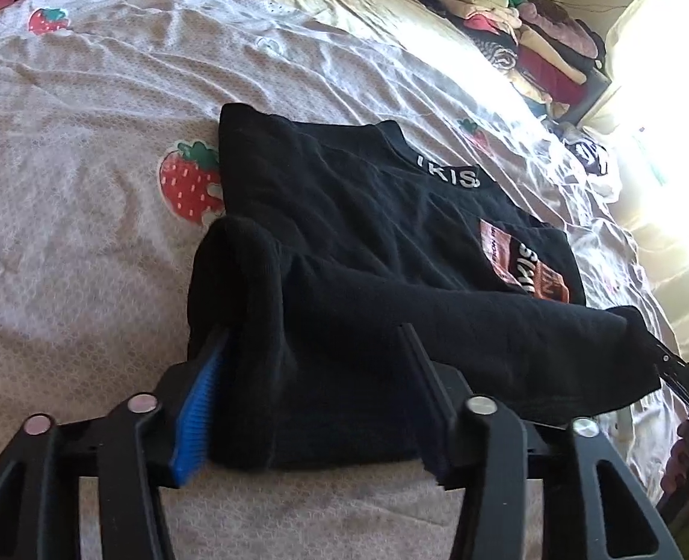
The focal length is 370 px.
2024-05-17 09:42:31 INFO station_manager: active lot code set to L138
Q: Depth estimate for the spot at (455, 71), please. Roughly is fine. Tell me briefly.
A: That's 73 cm.
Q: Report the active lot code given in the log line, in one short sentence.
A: The active lot code is L138.
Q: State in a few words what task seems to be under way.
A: Folding a piece of clothing
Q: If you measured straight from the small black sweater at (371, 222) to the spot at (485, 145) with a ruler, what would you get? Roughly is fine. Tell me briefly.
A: About 36 cm.
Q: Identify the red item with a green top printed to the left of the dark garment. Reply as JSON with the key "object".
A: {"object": "strawberry"}
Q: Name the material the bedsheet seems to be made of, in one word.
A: Fabric
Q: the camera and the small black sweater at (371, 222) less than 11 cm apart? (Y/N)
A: N
